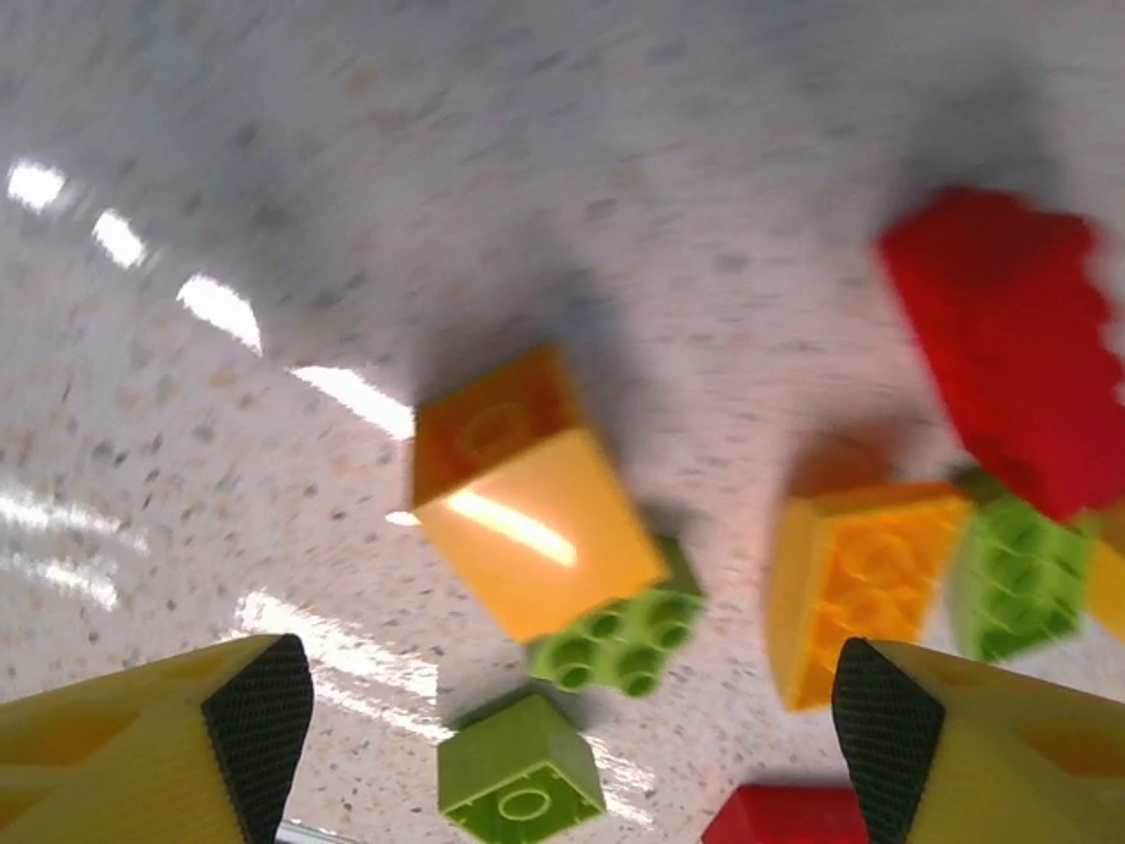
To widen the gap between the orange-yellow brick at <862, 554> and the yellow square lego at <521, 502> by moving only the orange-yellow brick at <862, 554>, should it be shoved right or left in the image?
Right
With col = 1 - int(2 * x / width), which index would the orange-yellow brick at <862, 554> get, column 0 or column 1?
Column 0
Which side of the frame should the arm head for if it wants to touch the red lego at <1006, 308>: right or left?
Right
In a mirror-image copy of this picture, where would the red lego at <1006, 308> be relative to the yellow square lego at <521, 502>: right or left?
Left
